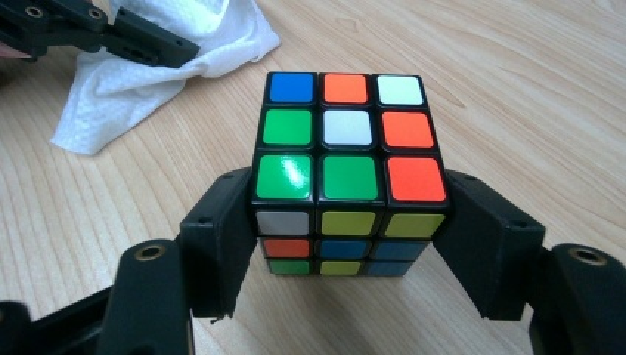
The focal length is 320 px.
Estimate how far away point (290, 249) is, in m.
0.094
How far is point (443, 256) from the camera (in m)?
0.086
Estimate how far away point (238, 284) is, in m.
0.076
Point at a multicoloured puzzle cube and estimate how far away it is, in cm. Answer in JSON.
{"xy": [350, 201], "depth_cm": 7.5}
